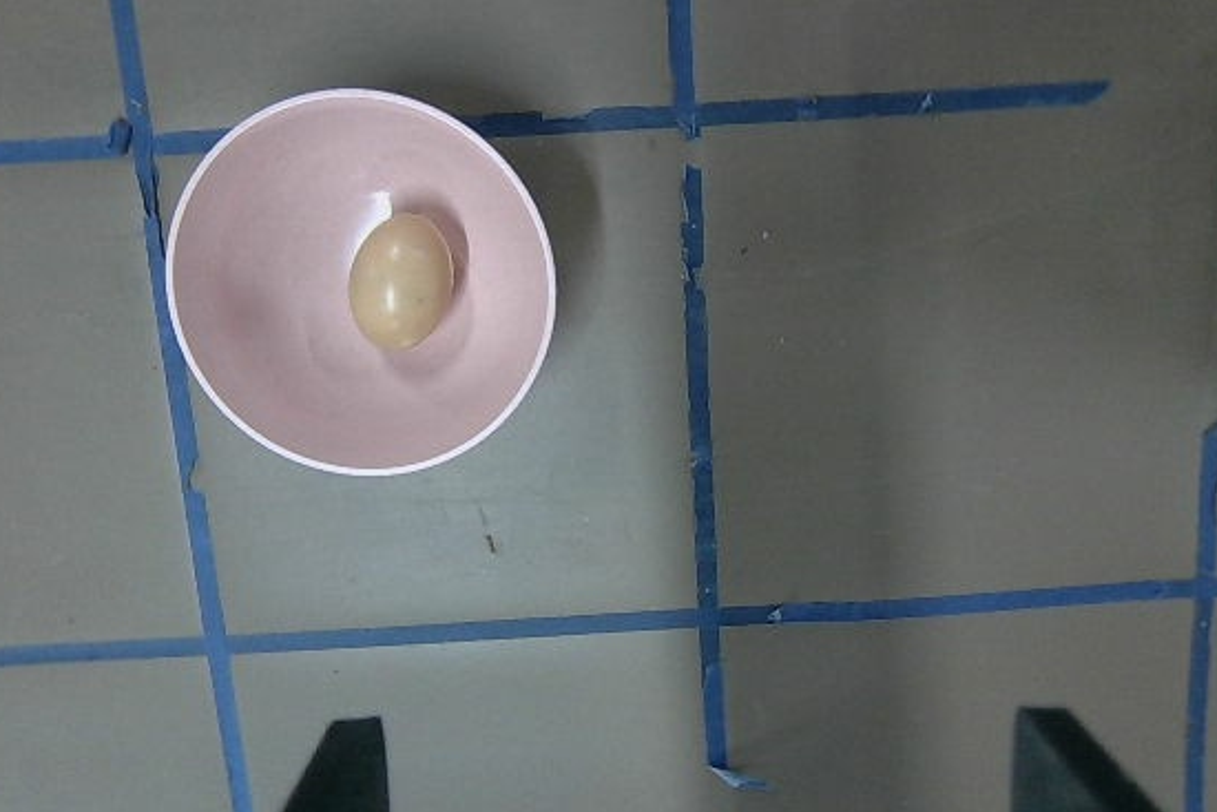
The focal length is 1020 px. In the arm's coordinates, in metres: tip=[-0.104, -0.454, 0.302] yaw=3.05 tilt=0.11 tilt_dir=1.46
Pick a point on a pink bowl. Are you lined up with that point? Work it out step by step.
Pink bowl: pixel (275, 215)
Where the gripper would land: (641, 354)
Offset right in the image ≈ -0.153 m
Offset up in the image ≈ 0.065 m
Image right, in the arm's axes = (cos(yaw), sin(yaw)) = (cos(3.05), sin(3.05)) = (-0.996, 0.091)
Image up, in the arm's axes = (-sin(yaw), cos(yaw)) = (-0.091, -0.996)
Move = offset right × image right + offset up × image up = -0.153 × (-0.996, 0.091) + 0.065 × (-0.091, -0.996) = (0.146, -0.079) m
New position = tip + move = (-0.104, -0.454) + (0.146, -0.079) = (0.042, -0.533) m
Distance to move = √(0.146² + (-0.079)²) = 0.166 m
Lined up (within 0.02 m)? 0.166 ≥ 0.02, so no
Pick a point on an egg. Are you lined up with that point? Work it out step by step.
Egg: pixel (401, 271)
Where the gripper would land: (641, 354)
Offset right in the image ≈ -0.099 m
Offset up in the image ≈ 0.043 m
Image right, in the arm's axes = (cos(yaw), sin(yaw)) = (cos(3.05), sin(3.05)) = (-0.996, 0.091)
Image up, in the arm's axes = (-sin(yaw), cos(yaw)) = (-0.091, -0.996)
Move = offset right × image right + offset up × image up = -0.099 × (-0.996, 0.091) + 0.043 × (-0.091, -0.996) = (0.095, -0.052) m
New position = tip + move = (-0.104, -0.454) + (0.095, -0.052) = (-0.009, -0.506) m
Distance to move = √(0.095² + (-0.052)²) = 0.108 m
Lined up (within 0.02 m)? 0.108 ≥ 0.02, so no
